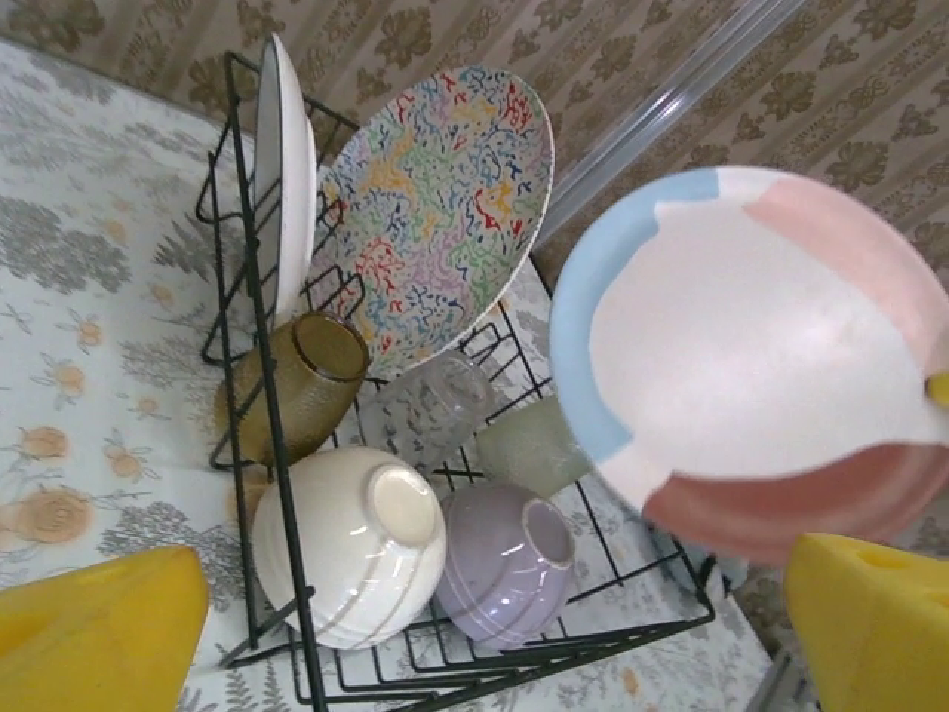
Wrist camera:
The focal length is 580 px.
<question>As a diptych made by cutting this image in two, which panel omits the amber-brown cup, right or left?
(A) left
(B) right</question>
<answer>B</answer>
<question>If the right half of the photo were blacked out, could you still see the amber-brown cup?
(A) no
(B) yes</question>
<answer>B</answer>
